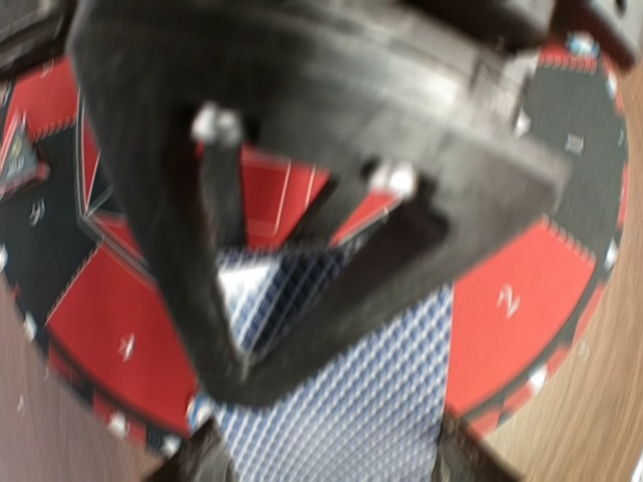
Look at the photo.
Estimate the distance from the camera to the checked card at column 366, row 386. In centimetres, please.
7.5 centimeters

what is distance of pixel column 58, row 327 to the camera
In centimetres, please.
17.0 centimeters

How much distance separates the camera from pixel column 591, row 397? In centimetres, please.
17.1 centimeters

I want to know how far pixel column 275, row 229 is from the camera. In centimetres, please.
16.9 centimeters

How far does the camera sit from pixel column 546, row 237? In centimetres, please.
16.9 centimeters

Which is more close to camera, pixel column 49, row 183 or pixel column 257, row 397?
pixel column 257, row 397

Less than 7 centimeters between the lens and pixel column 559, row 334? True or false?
false

